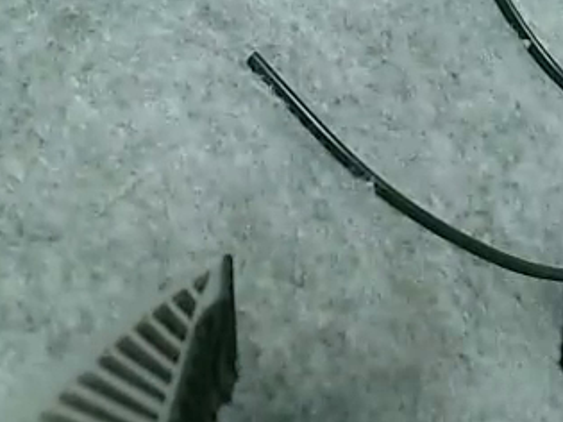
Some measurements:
What's the z-distance of the spot at pixel <2, 59> from the camera (cm)? 18.3 centimetres
Give the depth of the spot at pixel <506, 29> relative to the camera. Give it in cm. 28.6 centimetres
What's the camera-distance offset of the spot at pixel <479, 4> beyond the spot at pixel <176, 335> (cm)? 17.8 centimetres
How far off is the spot at pixel <279, 419> from whoever took this picture (cm)? 19.1 centimetres
How far is the spot at pixel <167, 210> from me, looking through this camera (cm)? 19.2 centimetres
what is distance of the spot at pixel <315, 36> to the camera
Give it in cm. 23.6 centimetres
